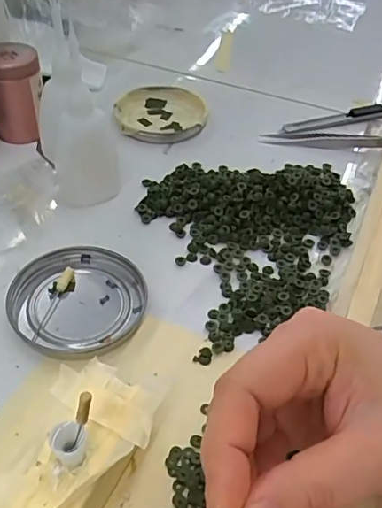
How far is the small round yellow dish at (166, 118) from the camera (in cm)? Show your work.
Edge pixels: (113, 114), (207, 114)
Real span: about 8.3 cm
Span in the image = 207 - 113 = 94 px
Focal length: about 500 px
Depth = focal length * real span / span in the image = 500 * 8.3 / 94 = 44.1 cm
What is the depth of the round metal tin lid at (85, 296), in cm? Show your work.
Edge pixels: (5, 302), (147, 302)
Real span: about 8.5 cm
Span in the image = 147 - 5 = 142 px
Depth = focal length * real span / span in the image = 500 * 8.5 / 142 = 29.9 cm
